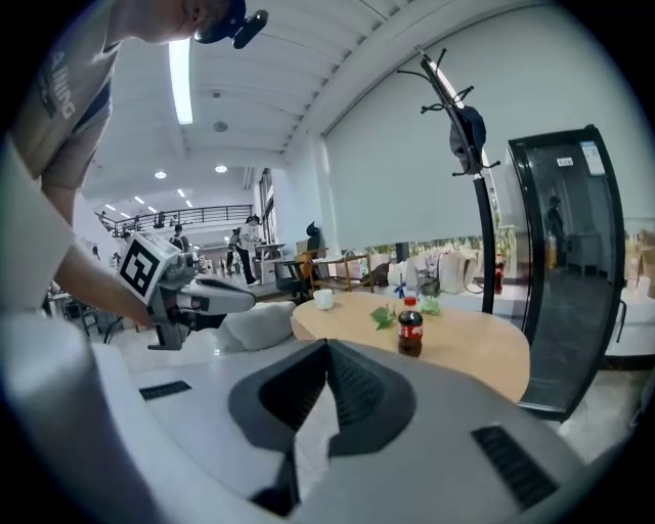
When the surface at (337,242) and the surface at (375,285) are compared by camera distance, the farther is the surface at (337,242).
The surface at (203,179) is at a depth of four hundred ninety-six centimetres.
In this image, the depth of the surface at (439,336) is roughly thirty-nine centimetres.
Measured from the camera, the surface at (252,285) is two hundred ninety centimetres away.
